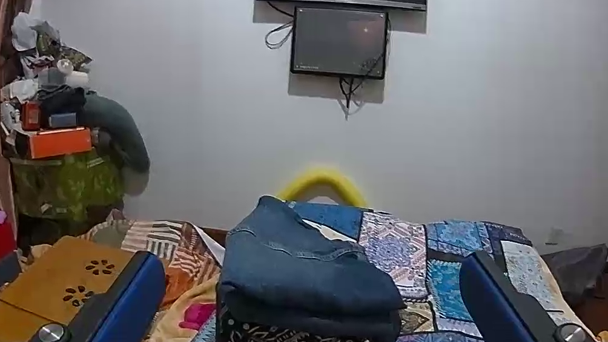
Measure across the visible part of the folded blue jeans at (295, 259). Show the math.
Physical span ~ 23.8 cm
Opposite edges: (226, 237), (399, 294)
Span in pixels = sqrt((399 - 226)**2 + (294 - 237)**2) = 182 px
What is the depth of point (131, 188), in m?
1.702
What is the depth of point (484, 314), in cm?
10.2
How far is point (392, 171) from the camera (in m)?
1.596
